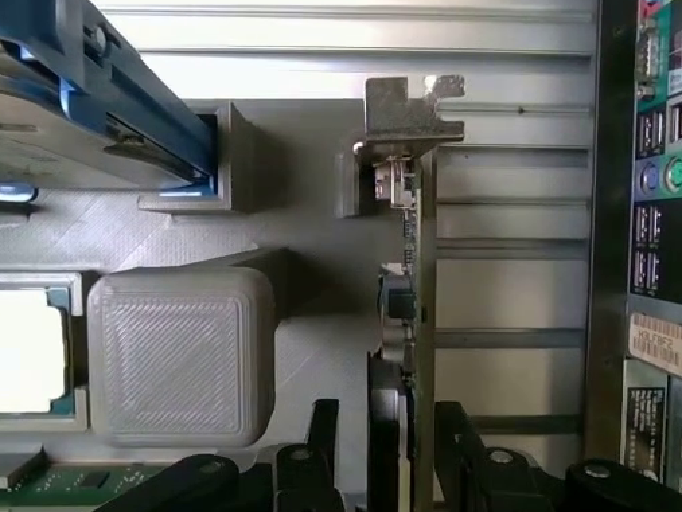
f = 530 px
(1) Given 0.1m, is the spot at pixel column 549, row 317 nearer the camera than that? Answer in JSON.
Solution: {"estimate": false}
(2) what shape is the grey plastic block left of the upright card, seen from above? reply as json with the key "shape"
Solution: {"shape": "rounded square"}
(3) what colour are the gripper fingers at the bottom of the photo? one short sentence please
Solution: the gripper fingers are black.
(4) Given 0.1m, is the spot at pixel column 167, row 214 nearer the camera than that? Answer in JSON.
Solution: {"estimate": false}
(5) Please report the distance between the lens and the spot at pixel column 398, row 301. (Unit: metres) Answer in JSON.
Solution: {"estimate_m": 0.149}
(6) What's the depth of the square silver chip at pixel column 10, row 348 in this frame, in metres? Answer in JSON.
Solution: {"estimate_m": 0.207}
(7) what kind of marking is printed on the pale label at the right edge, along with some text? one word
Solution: barcode
